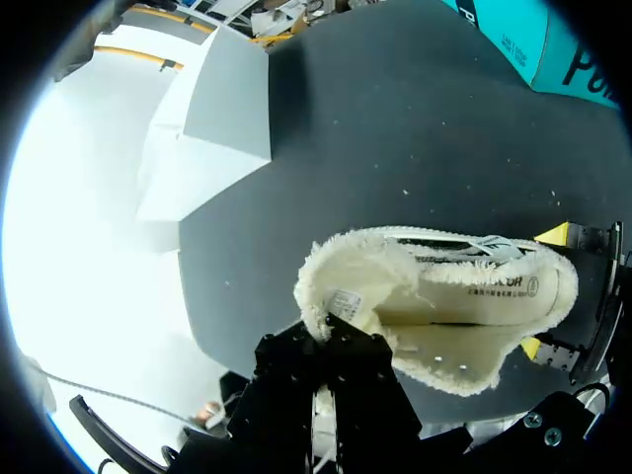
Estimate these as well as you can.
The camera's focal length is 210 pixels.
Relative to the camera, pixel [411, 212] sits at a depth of 18.8 centimetres.
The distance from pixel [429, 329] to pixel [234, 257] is 30.6 centimetres.
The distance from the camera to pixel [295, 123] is 26.0 centimetres.
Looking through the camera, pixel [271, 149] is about 28.4 centimetres away.
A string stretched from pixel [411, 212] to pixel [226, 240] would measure 30.2 centimetres.
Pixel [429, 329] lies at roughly 15.5 centimetres from the camera.
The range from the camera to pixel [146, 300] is 89.6 centimetres.
